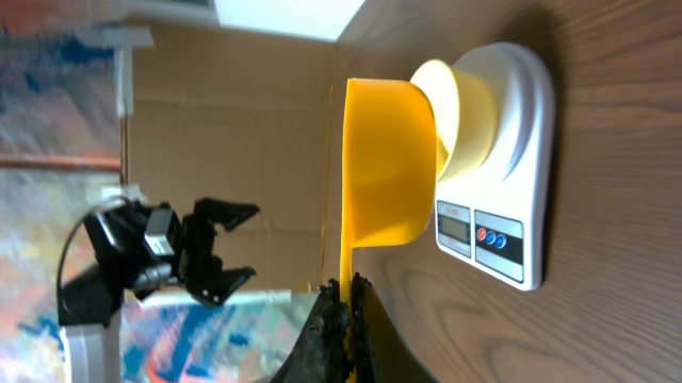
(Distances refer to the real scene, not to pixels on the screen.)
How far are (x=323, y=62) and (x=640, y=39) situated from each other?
0.946 meters

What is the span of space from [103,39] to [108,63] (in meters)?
0.064

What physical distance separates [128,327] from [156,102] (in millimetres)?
678

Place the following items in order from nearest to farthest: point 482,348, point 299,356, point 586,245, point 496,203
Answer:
point 299,356 < point 586,245 < point 496,203 < point 482,348

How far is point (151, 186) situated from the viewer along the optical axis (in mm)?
1000

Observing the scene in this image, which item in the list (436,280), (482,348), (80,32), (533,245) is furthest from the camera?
(80,32)

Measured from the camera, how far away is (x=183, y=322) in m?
1.075

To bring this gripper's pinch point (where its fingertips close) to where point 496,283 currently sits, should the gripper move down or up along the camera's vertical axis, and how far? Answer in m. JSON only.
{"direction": "down", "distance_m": 0.060}

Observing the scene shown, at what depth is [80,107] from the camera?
95.3cm

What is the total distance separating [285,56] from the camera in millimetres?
1060

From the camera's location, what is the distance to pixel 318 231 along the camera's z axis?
1139 millimetres

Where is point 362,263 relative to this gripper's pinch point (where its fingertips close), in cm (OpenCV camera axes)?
(5.5, 12.5, 65.7)

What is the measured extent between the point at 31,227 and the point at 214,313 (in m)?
0.562

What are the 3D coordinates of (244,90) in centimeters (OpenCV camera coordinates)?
(-28.0, -29.8, 104.0)

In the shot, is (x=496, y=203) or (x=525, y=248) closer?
(x=525, y=248)

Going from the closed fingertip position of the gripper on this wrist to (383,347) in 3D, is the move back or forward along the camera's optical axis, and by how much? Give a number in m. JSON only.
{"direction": "back", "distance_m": 0.032}

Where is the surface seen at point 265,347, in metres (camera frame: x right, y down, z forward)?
(-0.238, 0.524, 1.143)

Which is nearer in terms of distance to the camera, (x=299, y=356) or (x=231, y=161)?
(x=299, y=356)

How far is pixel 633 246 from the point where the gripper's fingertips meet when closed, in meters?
0.233

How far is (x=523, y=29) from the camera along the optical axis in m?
0.323

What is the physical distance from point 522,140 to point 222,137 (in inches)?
35.87

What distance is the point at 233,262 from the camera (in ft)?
3.551

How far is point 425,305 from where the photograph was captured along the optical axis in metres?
0.483

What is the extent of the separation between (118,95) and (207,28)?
31.5 centimetres

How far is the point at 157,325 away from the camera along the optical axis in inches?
41.60

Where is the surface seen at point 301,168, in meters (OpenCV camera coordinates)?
(-0.116, -0.067, 1.103)

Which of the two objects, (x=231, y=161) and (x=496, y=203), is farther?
(x=231, y=161)
